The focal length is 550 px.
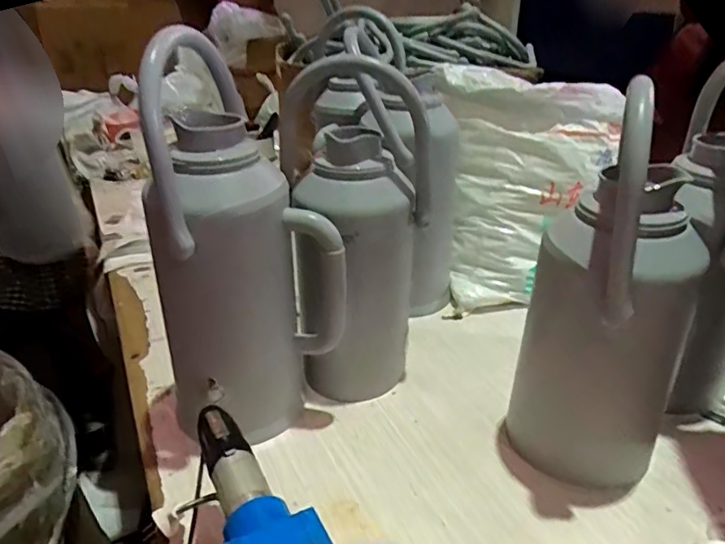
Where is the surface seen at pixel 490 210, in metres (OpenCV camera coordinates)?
(0.219, -0.106, 0.940)

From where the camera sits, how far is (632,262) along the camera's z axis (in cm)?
47.9

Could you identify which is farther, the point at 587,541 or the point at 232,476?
the point at 587,541

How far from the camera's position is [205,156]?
543mm

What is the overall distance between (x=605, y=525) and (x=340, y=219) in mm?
440

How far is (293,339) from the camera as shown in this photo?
27.32 inches

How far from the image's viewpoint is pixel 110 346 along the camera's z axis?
120.6 cm

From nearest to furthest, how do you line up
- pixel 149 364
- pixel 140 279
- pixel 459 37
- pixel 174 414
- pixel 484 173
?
pixel 174 414 → pixel 149 364 → pixel 484 173 → pixel 140 279 → pixel 459 37

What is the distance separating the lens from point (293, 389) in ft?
2.374

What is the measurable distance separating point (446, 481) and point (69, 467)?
67.6 cm

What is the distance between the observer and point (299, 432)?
711mm

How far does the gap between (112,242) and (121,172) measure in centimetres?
33.1

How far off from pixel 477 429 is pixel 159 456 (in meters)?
0.397

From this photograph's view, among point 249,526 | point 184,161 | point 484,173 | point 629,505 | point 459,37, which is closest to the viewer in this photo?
point 249,526

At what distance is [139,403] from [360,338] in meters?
0.317

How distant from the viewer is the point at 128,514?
1.331 m

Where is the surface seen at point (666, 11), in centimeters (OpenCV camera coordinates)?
(66.7, -57.0, 119.8)

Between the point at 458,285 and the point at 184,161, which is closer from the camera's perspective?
the point at 184,161

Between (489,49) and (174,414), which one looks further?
(489,49)

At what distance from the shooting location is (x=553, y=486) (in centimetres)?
63.6

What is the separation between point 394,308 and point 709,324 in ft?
1.299

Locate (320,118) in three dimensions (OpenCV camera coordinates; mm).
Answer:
(-70, -258, 923)

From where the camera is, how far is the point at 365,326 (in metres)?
0.758
